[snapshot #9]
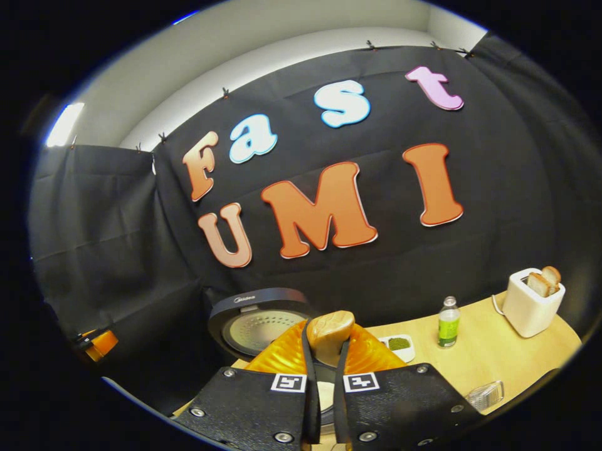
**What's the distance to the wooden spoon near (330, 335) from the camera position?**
Its depth is about 0.099 m.

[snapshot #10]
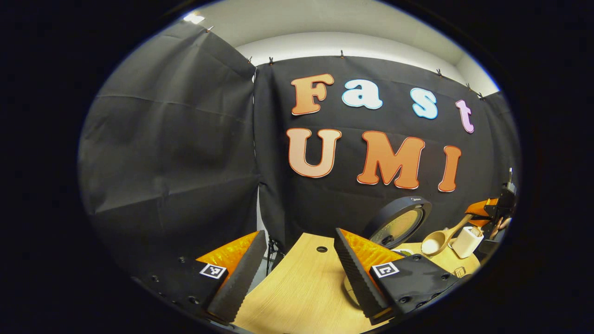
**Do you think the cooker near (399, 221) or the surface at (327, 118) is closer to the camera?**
Should be the cooker near (399, 221).

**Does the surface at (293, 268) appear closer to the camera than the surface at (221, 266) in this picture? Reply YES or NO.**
NO

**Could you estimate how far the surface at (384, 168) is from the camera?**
I'd say 0.689 m.

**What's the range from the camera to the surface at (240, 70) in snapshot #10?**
The surface at (240, 70) in snapshot #10 sits about 0.775 m away.

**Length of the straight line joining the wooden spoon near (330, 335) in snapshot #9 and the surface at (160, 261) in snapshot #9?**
About 1.263 m, straight-line.

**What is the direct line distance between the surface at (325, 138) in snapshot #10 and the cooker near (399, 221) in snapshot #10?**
I'd say 0.631 m.

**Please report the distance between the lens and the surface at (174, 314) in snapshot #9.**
Estimated at 0.889 m.

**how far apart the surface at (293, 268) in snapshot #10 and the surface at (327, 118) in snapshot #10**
Best guess: 0.890 m.

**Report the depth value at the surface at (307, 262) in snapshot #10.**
It's about 0.547 m away.

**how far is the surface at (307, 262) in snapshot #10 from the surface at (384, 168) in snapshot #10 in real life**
Best guess: 0.655 m.

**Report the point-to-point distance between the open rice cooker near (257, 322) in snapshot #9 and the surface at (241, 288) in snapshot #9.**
They're about 0.638 m apart.

